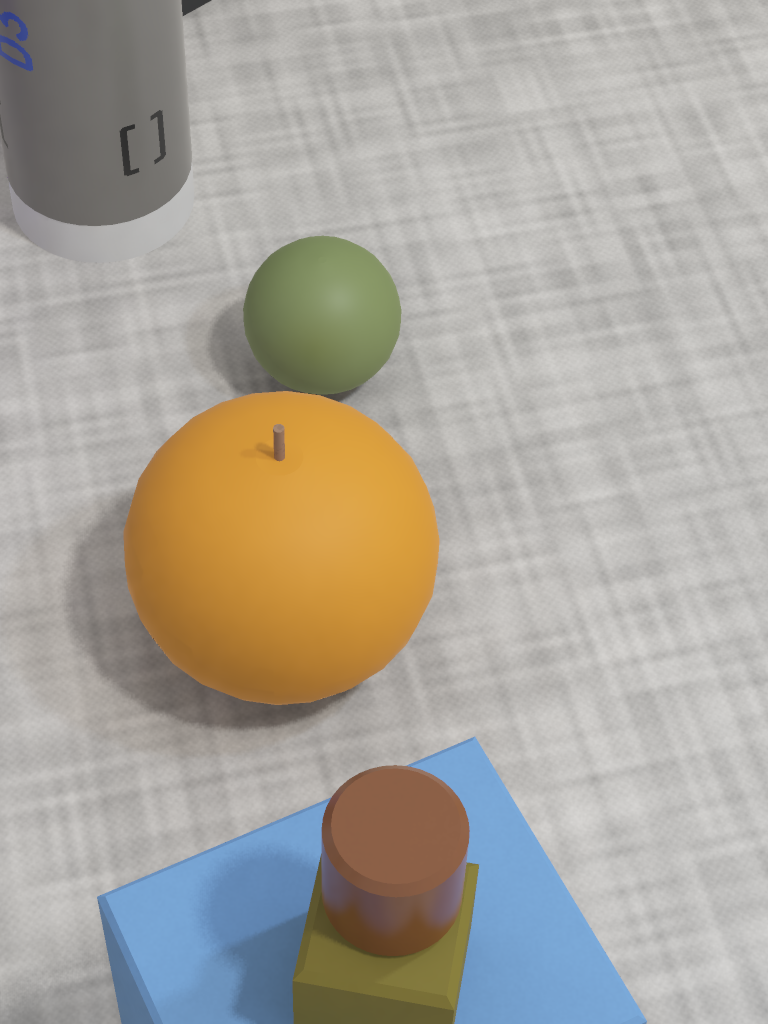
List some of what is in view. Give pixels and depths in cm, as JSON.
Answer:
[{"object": "cylinder", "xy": [394, 859], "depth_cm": 28.4}]

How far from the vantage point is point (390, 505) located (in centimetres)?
46.3

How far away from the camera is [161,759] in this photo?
1.612 ft

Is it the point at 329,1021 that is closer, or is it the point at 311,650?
the point at 329,1021

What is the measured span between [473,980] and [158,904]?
0.052 metres

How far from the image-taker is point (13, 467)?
544mm

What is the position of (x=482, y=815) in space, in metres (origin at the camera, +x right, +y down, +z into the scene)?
(0.016, 0.051, 0.340)

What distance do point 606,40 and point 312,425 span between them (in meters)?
0.246

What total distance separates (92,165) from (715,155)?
0.194m

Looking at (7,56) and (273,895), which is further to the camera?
(7,56)

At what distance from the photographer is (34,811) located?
18.97 inches

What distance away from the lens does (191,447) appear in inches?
18.41

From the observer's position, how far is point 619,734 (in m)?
0.499

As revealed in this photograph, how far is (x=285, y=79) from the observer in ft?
2.102

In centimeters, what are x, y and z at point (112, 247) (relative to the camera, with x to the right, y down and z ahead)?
(-7.8, -7.6, 58.6)

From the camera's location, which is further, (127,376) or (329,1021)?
(127,376)

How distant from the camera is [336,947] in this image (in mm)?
299

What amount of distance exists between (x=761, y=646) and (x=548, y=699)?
0.057 metres
